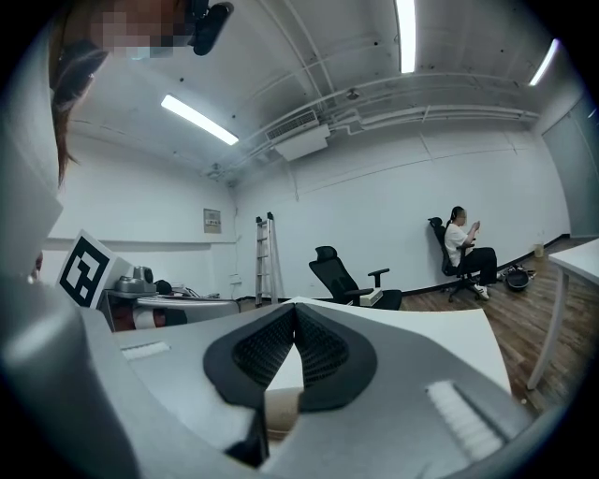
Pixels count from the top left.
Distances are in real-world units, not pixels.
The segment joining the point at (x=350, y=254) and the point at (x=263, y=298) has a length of 1.8 m.
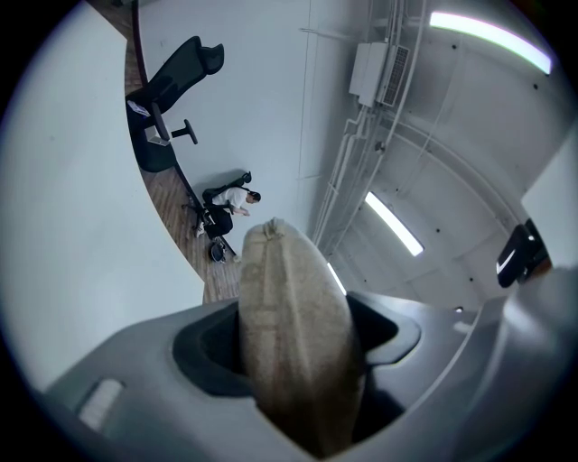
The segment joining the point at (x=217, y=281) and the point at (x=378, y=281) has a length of 3.8 m.
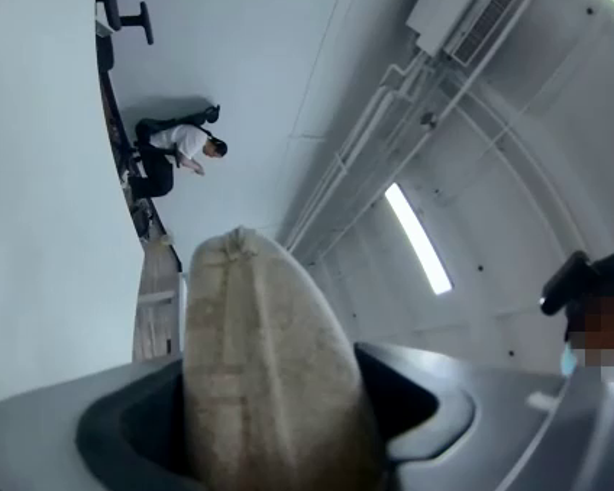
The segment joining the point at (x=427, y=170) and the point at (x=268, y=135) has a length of 2.0 m.
